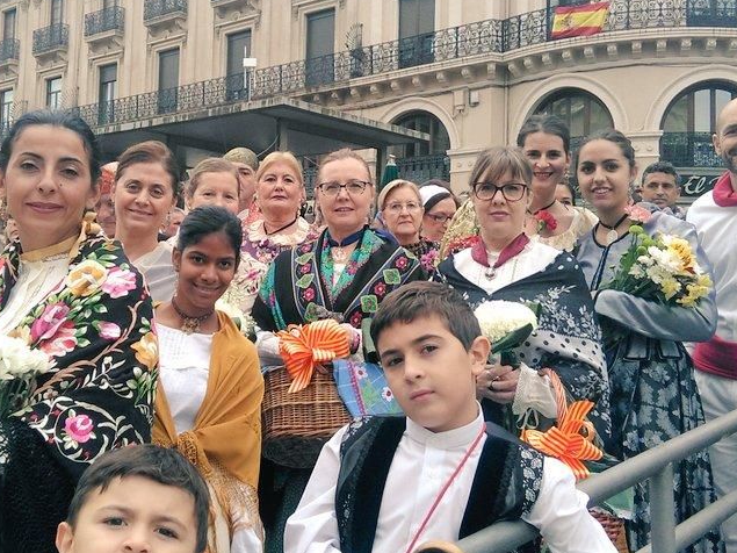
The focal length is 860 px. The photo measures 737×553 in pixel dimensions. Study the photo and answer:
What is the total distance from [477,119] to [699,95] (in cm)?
526

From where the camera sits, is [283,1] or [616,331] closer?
[616,331]

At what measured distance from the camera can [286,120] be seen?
1567cm

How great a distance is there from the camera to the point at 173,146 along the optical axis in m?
18.5

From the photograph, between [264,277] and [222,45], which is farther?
[222,45]

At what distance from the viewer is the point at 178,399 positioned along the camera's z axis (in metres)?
2.74

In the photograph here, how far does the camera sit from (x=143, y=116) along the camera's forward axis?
29.0 metres

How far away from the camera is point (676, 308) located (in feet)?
11.5

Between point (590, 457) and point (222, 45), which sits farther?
point (222, 45)

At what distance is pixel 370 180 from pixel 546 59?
1878 cm

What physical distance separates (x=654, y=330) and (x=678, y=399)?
0.33 meters

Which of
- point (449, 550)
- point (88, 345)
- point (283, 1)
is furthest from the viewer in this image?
point (283, 1)

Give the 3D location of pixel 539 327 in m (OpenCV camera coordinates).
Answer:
(0.62, 0.18, 3.20)

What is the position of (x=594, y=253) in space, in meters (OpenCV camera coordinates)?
(1.03, -0.11, 4.01)

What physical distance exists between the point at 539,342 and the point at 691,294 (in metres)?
0.73

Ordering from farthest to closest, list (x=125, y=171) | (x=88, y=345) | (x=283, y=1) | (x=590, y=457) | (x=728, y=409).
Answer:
1. (x=283, y=1)
2. (x=728, y=409)
3. (x=125, y=171)
4. (x=590, y=457)
5. (x=88, y=345)

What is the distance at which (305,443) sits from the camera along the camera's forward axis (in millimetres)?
3093

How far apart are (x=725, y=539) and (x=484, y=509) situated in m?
2.15

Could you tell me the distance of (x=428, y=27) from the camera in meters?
23.5

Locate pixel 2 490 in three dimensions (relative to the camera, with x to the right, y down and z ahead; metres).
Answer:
(-0.89, 0.52, 2.06)

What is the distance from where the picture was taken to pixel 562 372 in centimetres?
315

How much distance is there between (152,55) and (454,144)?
12.7 meters

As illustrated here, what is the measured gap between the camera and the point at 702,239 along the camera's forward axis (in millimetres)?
4278
